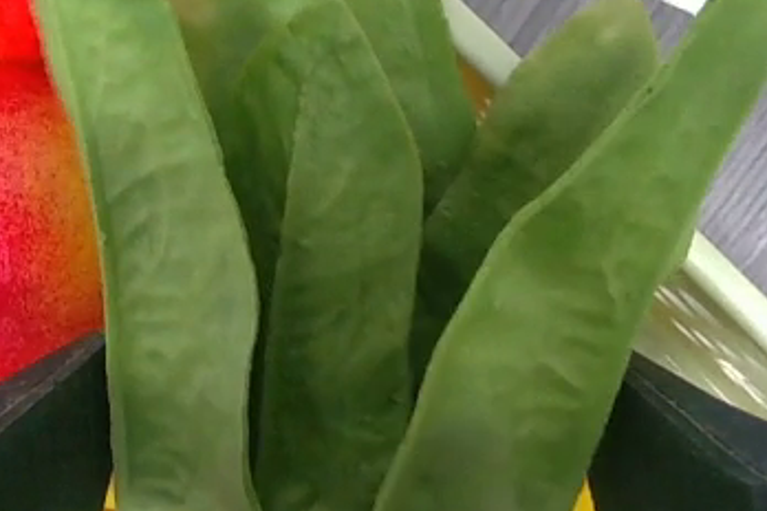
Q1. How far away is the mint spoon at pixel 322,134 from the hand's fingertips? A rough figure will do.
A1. no mint spoon visible

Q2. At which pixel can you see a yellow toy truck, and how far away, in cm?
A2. not in this picture

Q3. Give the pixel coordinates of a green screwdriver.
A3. not in frame

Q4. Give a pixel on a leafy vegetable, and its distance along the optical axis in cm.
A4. 325,263, 11 centimeters

